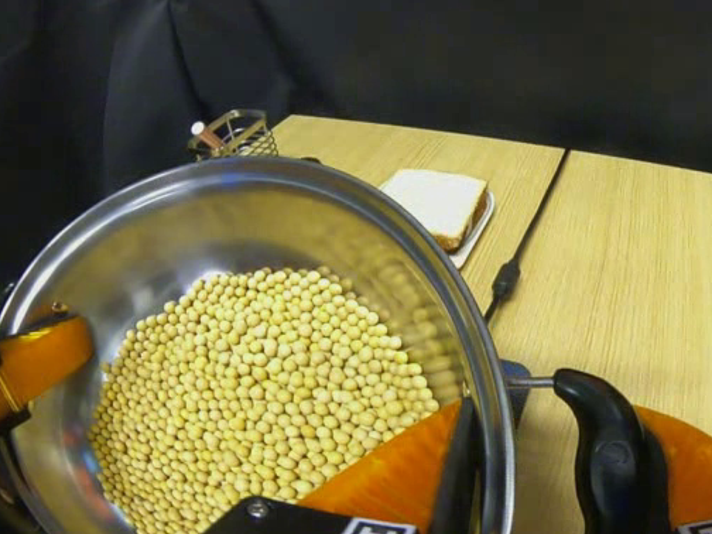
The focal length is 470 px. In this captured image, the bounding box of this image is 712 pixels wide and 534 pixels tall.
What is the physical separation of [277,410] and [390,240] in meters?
0.103

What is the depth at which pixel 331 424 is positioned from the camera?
0.636 ft

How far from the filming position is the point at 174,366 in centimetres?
23.5

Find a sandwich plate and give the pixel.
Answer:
(440, 204)

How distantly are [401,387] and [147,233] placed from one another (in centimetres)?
17.4

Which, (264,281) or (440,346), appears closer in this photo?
(440,346)

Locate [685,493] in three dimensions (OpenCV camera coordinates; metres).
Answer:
(0.063, 0.057, 0.069)

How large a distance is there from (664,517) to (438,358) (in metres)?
0.118

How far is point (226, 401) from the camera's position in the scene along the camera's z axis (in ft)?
0.704

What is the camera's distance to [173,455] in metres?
0.201

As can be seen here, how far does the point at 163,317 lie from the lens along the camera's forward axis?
10.32 inches

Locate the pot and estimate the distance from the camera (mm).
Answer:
[228,212], 250 mm

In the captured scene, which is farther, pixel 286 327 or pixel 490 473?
pixel 286 327

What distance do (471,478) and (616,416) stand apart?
0.045 meters

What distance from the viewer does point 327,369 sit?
214mm

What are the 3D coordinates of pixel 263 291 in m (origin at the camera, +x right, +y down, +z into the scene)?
(-0.052, 0.015, 0.255)

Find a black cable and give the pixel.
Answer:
(507, 281)

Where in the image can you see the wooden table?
(680, 317)

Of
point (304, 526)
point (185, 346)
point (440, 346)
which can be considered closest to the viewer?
point (304, 526)

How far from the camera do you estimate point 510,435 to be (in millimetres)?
108

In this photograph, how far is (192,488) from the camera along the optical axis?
18.8cm
